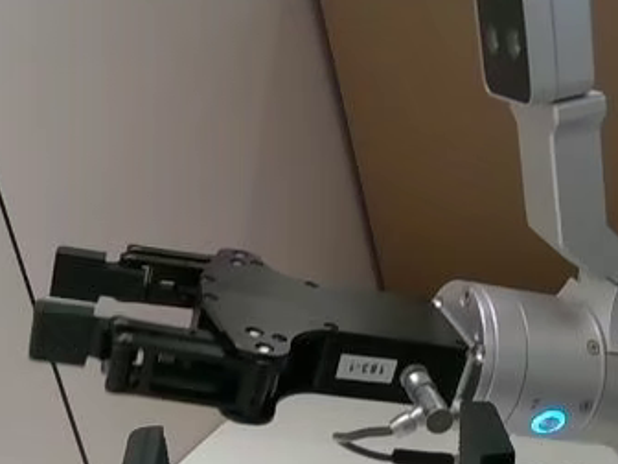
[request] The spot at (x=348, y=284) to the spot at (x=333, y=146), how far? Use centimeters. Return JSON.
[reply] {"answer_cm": 19.0}
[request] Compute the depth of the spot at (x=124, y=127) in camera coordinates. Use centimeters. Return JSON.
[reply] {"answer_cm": 65.0}
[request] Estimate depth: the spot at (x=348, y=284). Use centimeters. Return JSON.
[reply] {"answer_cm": 99.3}
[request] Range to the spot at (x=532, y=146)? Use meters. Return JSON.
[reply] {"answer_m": 0.272}
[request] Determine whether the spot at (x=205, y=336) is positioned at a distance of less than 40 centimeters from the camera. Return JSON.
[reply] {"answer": true}
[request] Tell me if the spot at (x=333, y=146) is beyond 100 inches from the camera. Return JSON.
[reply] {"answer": false}
